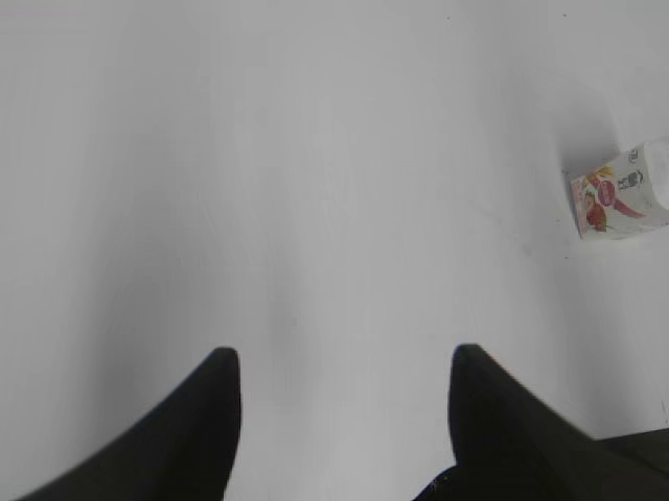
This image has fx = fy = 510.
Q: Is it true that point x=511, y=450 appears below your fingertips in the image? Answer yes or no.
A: yes
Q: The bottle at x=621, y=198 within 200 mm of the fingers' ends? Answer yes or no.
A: no
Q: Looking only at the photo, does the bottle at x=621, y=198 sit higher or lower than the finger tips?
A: higher
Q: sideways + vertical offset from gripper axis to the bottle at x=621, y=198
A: 201 mm right, 34 mm down
